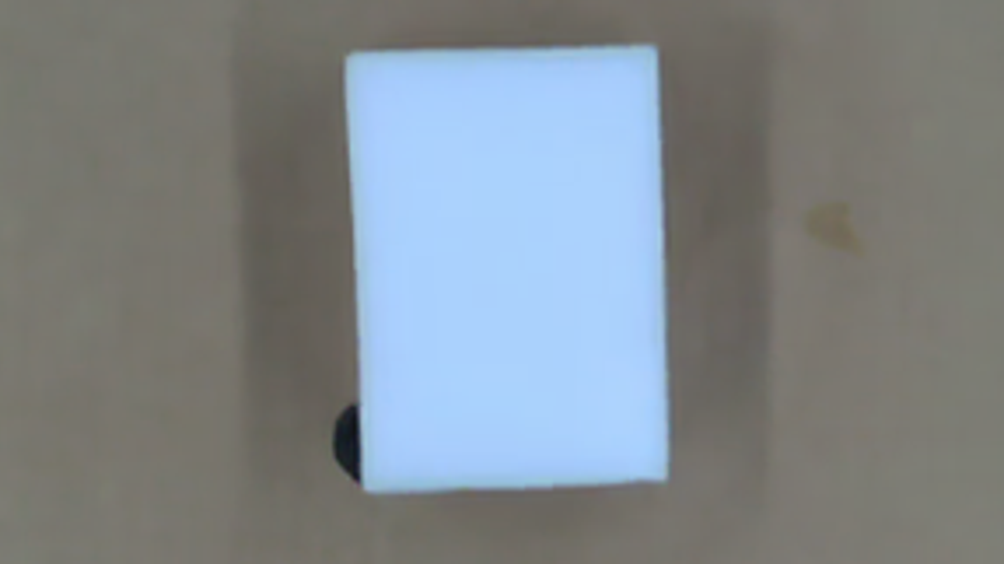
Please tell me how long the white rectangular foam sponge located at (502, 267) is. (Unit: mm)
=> I'd say 98mm.
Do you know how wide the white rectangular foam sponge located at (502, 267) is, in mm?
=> Probably around 67mm.
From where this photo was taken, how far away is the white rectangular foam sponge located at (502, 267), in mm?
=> That's 348mm.
